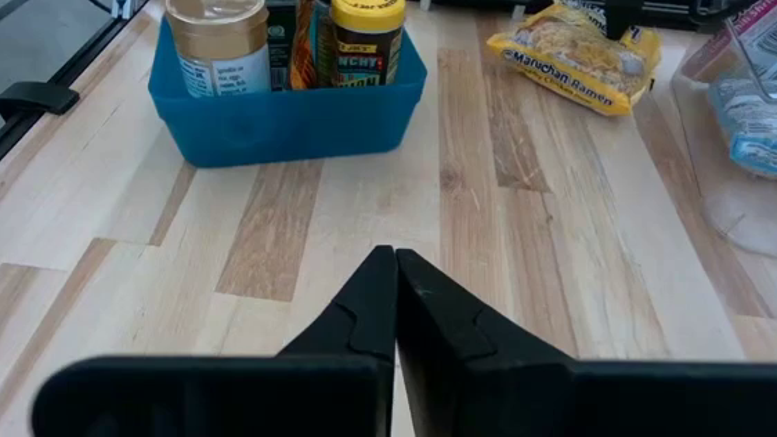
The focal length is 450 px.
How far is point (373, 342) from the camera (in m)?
0.061
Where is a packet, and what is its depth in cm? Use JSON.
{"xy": [592, 68], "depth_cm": 37.8}
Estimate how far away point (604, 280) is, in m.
0.285
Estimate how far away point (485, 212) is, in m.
0.318
